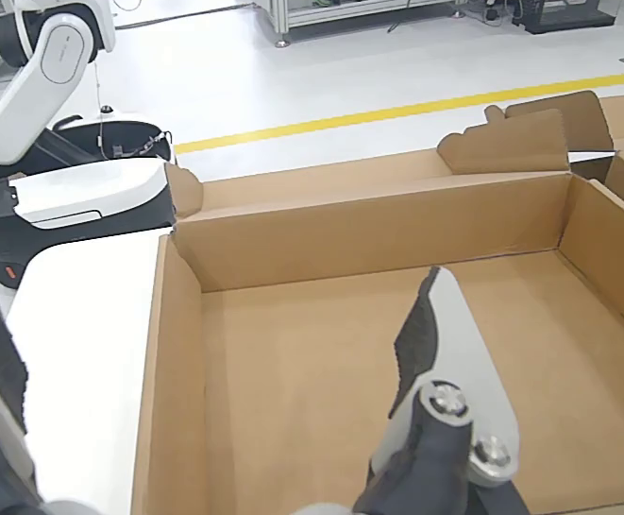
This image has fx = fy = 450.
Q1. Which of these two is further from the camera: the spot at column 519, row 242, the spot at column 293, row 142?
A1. spot at column 293, row 142

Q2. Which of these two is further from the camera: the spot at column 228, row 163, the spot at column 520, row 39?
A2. spot at column 520, row 39

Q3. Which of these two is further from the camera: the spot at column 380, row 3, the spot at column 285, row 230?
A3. spot at column 380, row 3

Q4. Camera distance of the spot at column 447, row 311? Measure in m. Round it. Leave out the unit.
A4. 0.1

